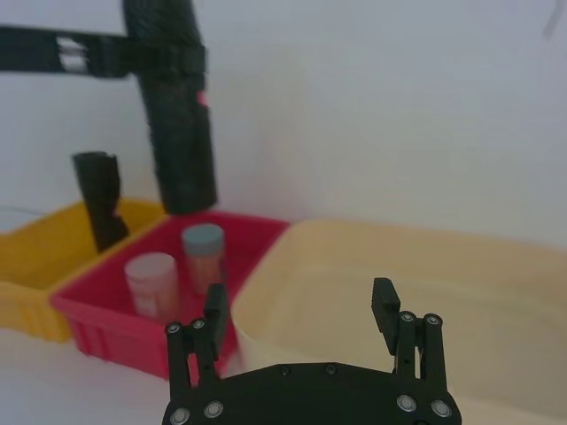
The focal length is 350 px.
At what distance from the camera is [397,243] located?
0.468 m

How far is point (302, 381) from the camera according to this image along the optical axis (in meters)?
0.110

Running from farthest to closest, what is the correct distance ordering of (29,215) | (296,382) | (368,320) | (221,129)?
(29,215) > (221,129) > (368,320) > (296,382)

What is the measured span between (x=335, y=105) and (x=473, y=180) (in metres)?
0.190

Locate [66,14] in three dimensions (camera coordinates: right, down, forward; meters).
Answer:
(-0.324, -0.294, 0.512)

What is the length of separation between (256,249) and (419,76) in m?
0.315

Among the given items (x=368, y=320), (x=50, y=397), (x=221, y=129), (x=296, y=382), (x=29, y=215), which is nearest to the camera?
(x=296, y=382)

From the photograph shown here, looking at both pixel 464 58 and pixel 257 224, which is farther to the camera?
pixel 257 224

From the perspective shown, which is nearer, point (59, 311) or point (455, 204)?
point (59, 311)

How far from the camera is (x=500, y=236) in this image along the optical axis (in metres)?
0.427

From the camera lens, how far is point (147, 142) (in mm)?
562

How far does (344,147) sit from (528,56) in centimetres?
21.2

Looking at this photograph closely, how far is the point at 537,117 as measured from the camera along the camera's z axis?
14.13 inches

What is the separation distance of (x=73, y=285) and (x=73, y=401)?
11.3 cm

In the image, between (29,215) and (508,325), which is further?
(29,215)

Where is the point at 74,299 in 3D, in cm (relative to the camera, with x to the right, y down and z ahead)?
(-21.8, 9.0, 35.7)

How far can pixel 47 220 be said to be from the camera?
0.530 m

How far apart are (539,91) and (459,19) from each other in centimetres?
10.9

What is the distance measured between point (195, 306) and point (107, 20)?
42.7 cm

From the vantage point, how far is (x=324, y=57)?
0.414m

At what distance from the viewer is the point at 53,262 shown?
504 millimetres

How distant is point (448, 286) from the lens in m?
0.436

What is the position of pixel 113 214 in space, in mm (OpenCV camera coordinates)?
(-256, 3, 519)
